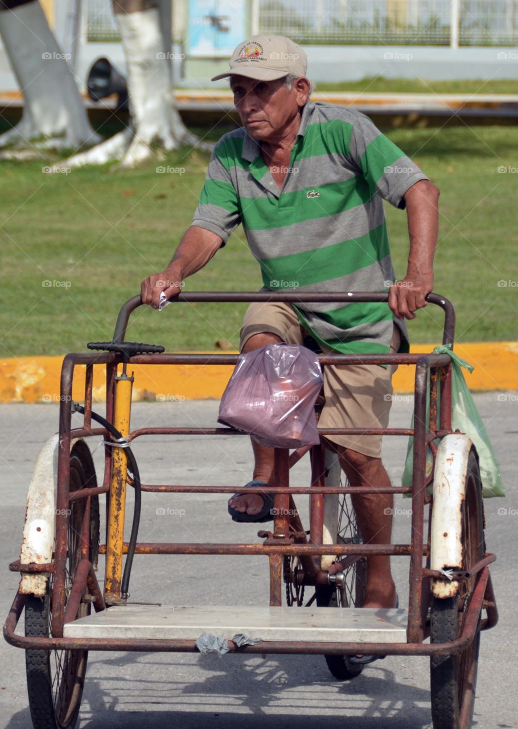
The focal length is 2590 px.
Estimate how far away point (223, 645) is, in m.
5.941
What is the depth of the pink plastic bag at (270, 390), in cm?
682.0
